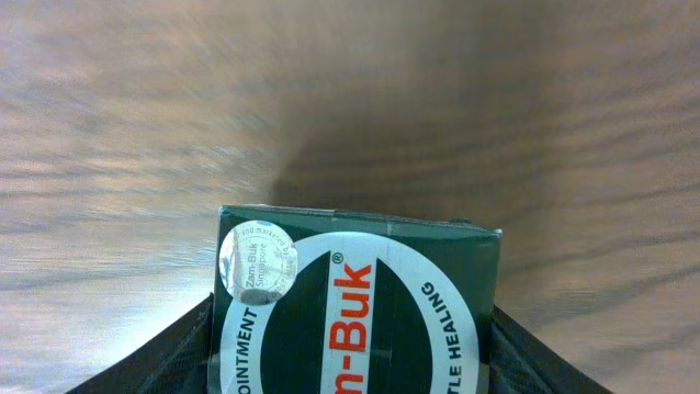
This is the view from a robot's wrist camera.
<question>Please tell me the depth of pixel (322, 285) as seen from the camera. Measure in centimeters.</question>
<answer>7.5 cm</answer>
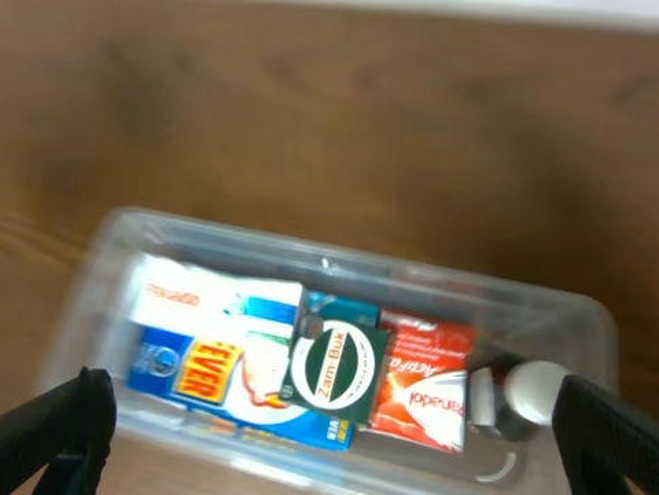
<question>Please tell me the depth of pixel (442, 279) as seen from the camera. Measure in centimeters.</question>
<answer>27.0 cm</answer>
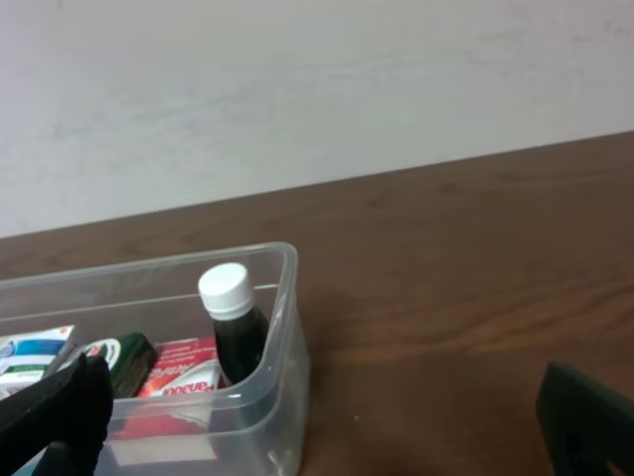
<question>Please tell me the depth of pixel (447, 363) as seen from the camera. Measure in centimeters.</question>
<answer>30.4 cm</answer>
